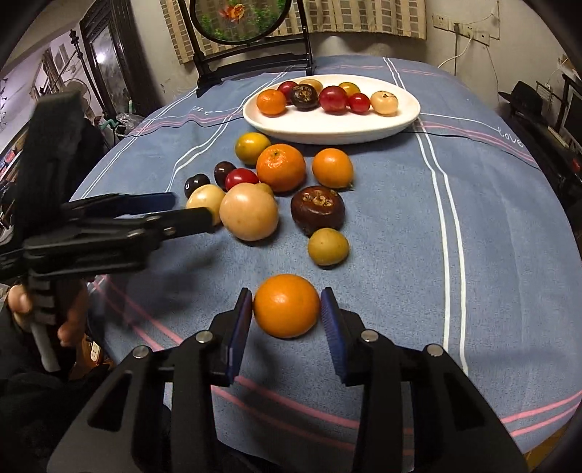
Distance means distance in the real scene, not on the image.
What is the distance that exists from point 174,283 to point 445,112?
43.1cm

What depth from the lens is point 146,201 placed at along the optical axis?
177 mm

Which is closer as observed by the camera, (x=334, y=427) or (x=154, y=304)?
(x=334, y=427)

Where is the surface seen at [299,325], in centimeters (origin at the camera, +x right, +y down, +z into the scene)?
(0.6, 4.5, 11.0)

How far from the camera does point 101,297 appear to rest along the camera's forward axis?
15.6 cm

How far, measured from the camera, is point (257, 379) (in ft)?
0.365

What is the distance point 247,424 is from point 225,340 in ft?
0.235

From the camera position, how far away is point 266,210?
155 millimetres

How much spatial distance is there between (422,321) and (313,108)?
32.1cm

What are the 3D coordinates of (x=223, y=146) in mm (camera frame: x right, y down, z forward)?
(-93, -131, 291)

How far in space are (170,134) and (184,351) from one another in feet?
1.399

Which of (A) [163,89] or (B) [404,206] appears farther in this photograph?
(A) [163,89]

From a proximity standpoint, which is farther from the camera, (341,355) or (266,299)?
(266,299)

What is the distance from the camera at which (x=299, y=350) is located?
12.0 cm

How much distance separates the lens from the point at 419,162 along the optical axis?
0.653ft

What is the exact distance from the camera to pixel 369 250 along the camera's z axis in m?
0.156

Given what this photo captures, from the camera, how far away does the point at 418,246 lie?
0.147m
